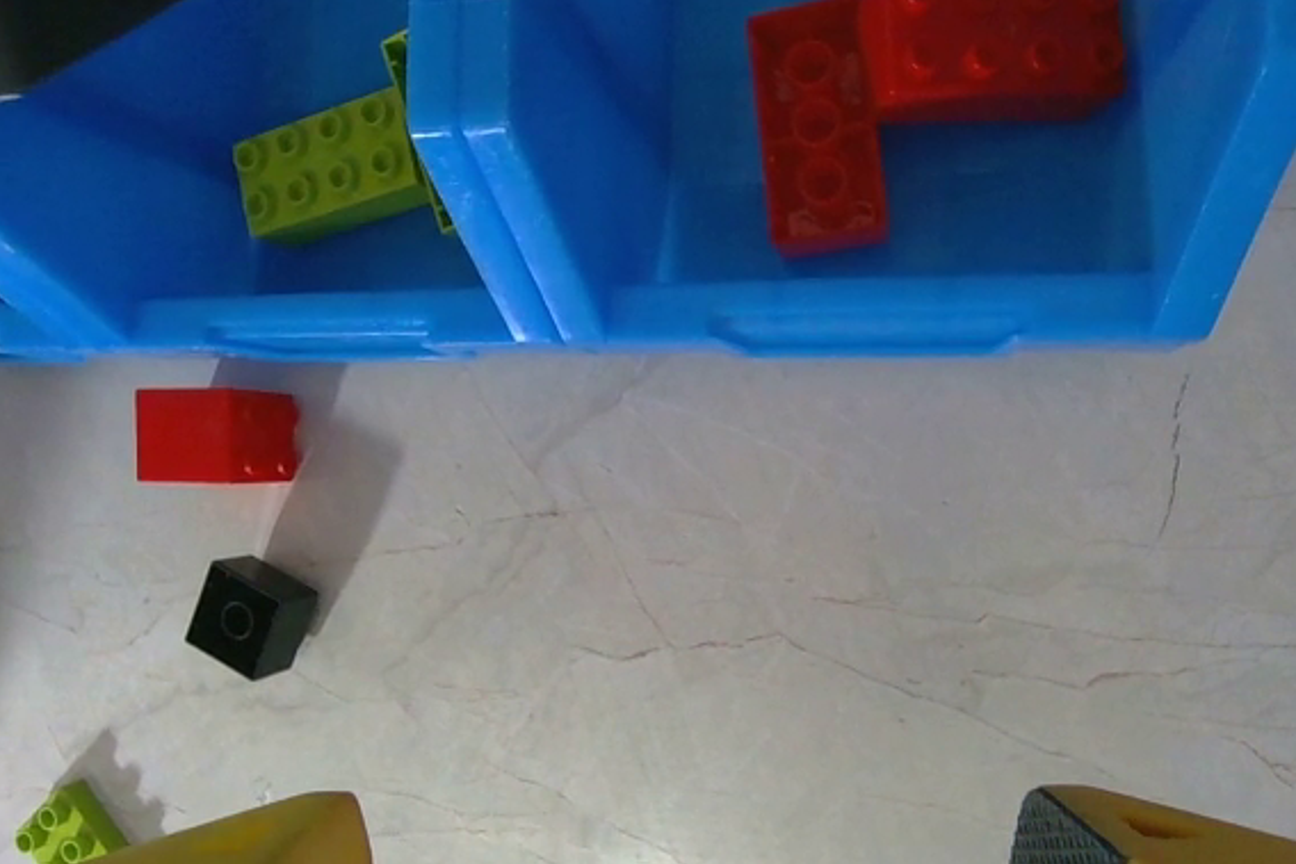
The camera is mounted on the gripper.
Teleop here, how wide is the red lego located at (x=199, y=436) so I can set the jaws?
3.1cm
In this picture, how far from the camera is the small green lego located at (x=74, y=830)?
34.3cm
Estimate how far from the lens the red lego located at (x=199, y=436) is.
29.4cm
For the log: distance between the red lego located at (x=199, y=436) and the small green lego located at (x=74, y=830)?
17.4cm
